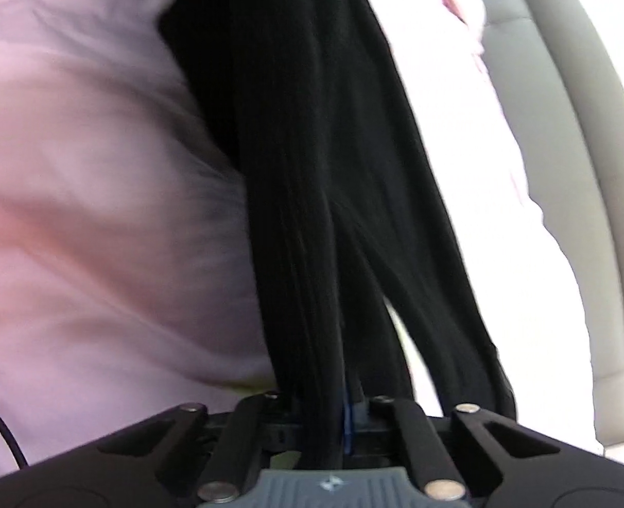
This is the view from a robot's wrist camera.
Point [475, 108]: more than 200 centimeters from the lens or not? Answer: no
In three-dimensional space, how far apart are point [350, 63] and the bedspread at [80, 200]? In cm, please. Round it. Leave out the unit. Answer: 32
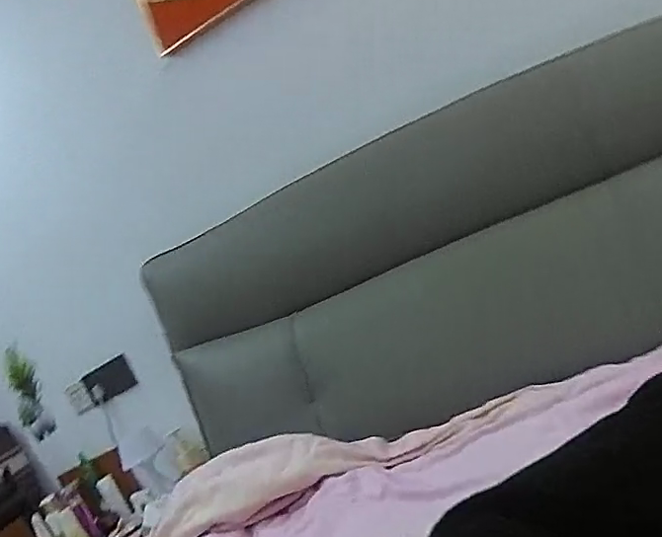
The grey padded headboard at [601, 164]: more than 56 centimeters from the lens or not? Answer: yes
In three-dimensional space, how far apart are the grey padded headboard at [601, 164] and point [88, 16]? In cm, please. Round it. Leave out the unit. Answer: 126
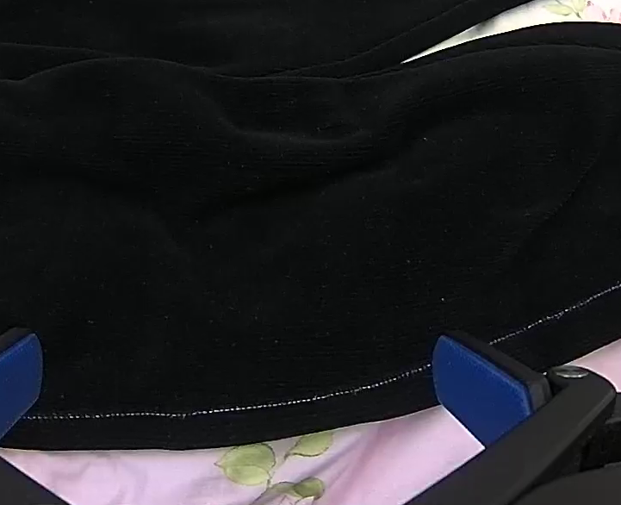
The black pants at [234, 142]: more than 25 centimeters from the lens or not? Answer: yes
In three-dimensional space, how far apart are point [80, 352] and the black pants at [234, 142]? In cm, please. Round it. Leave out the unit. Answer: 14
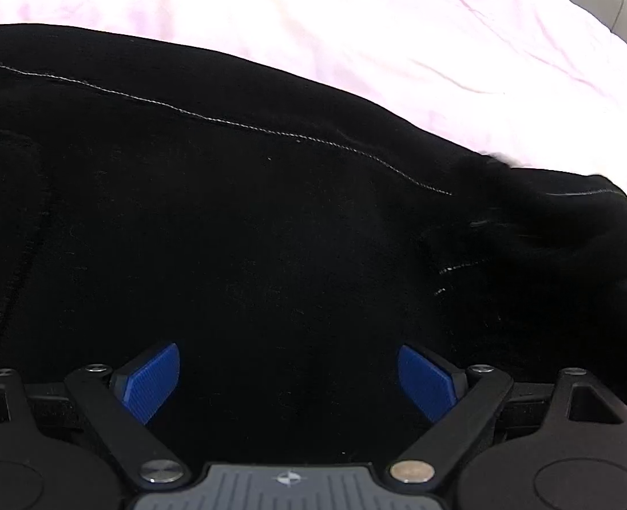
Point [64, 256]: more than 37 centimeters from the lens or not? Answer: no
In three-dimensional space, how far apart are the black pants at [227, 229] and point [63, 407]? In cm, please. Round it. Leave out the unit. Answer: 13
